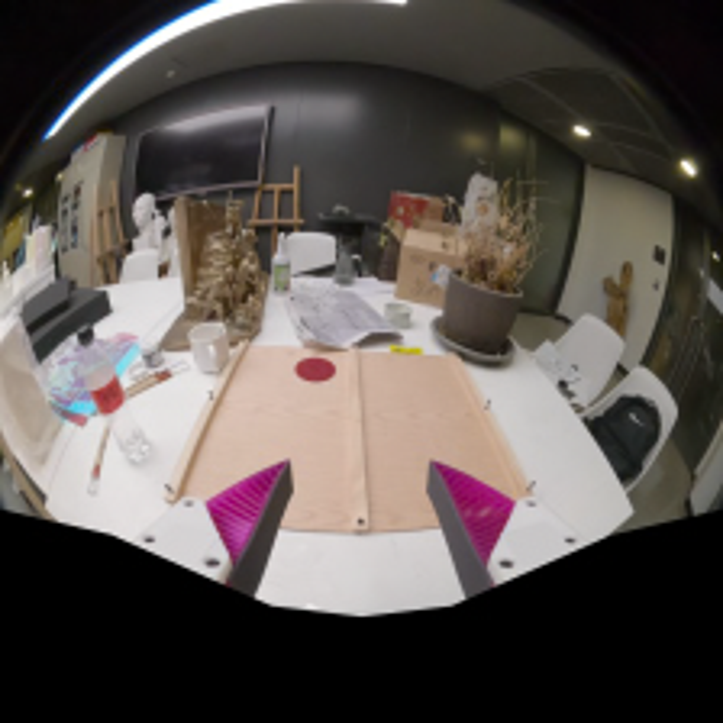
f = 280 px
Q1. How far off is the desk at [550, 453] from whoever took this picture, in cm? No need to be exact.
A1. 46 cm.

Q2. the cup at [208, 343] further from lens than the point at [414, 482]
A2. Yes.

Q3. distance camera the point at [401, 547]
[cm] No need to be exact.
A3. 31 cm.

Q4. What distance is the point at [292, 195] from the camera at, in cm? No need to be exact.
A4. 215 cm.

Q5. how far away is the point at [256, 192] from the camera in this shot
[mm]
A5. 2055 mm.

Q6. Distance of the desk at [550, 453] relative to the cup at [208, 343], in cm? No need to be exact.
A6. 74 cm.

